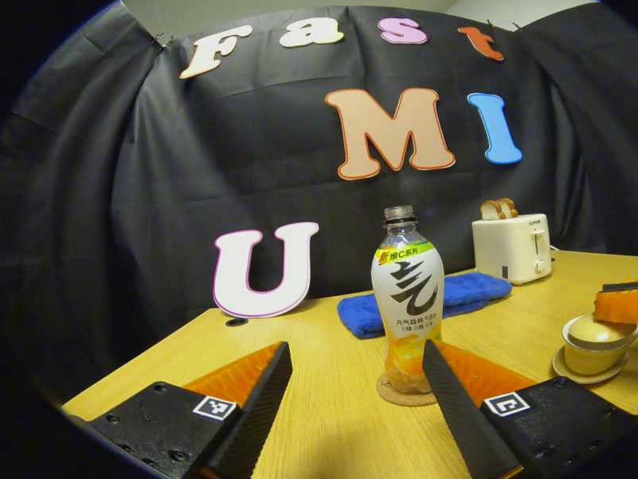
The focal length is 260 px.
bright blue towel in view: yes
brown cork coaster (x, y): (x=404, y=398)
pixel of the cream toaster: (x=512, y=247)
